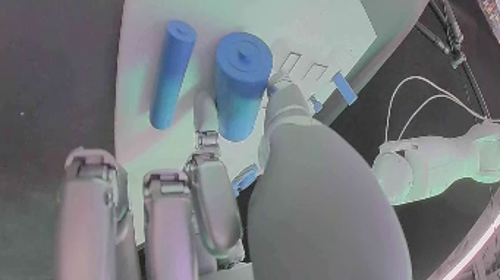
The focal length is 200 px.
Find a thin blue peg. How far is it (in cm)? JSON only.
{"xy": [172, 72], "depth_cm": 8.3}
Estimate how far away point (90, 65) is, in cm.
6.9
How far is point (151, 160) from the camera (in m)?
0.152
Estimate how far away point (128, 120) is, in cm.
10.4
